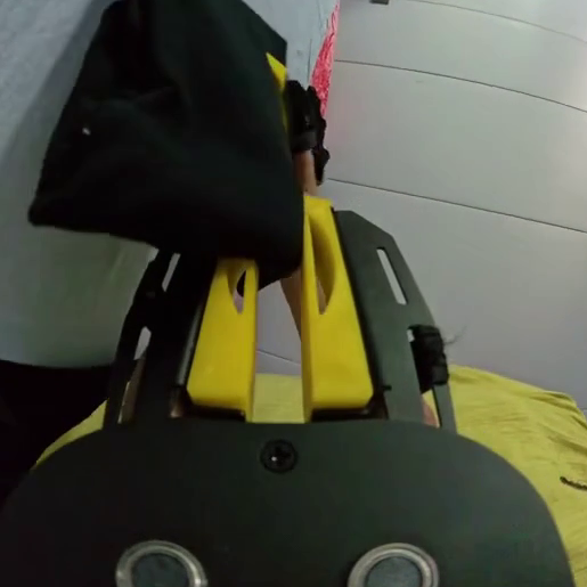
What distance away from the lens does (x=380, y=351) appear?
0.255 ft

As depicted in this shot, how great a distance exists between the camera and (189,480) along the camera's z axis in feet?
0.166

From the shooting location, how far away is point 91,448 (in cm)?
5.2

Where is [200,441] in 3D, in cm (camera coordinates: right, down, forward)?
(-1.6, 2.8, 5.5)

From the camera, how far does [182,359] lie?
7.4cm

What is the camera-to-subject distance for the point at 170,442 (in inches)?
2.14

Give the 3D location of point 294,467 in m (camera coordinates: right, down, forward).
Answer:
(0.000, 0.031, 0.054)

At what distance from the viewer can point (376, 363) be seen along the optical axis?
0.076 metres

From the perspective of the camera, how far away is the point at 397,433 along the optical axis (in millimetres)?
58

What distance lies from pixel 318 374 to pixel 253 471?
2.7cm

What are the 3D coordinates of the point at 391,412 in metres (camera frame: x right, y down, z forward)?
(0.021, 0.027, 0.068)

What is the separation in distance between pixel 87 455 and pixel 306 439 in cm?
4.1

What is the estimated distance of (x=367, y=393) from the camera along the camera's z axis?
0.233 feet

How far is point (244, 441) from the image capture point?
0.056m
